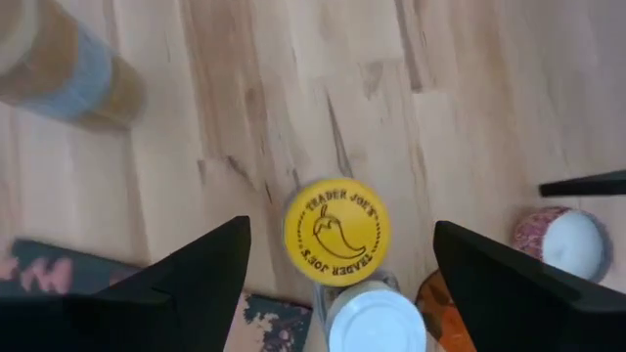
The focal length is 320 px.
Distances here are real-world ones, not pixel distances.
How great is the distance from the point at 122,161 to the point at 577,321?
0.264 metres

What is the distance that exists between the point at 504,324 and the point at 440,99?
0.223 meters

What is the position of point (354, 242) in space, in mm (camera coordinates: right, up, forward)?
(17, -29, 139)

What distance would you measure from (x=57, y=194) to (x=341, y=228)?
22.0cm

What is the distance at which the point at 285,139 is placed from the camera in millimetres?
249

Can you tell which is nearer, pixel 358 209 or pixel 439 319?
pixel 358 209

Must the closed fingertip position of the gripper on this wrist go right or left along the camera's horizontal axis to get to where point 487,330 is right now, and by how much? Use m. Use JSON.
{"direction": "right", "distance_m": 0.033}

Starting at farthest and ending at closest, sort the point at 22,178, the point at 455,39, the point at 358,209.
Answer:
the point at 455,39 → the point at 22,178 → the point at 358,209

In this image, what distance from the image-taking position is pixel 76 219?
0.754ft

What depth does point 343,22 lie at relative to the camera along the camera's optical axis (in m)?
0.258

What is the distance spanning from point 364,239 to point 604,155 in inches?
10.76

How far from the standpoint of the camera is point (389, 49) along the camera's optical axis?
0.857ft

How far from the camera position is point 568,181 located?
270 millimetres

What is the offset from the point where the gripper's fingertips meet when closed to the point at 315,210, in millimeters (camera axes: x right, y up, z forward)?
(-10, 4, 30)

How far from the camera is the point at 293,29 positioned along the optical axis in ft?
0.834

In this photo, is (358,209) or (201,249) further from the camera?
(358,209)

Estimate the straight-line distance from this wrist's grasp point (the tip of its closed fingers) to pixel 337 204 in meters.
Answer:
0.032

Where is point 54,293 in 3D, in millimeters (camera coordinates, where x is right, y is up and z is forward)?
(-182, -81, 219)

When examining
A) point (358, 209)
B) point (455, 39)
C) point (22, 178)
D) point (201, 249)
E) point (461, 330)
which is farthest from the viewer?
point (455, 39)

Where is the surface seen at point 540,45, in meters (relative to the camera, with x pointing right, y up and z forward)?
(0.198, 0.116, 0.275)

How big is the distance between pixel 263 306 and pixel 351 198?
0.137 meters

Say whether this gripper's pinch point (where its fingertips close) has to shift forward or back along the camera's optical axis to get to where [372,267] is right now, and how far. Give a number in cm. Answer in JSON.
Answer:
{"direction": "forward", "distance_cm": 3.2}

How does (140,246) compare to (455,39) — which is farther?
(455,39)

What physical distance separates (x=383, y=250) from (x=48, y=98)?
0.588 ft

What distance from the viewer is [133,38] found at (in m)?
0.241

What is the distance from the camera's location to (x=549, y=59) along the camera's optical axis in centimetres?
27.5

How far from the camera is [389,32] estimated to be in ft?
0.859
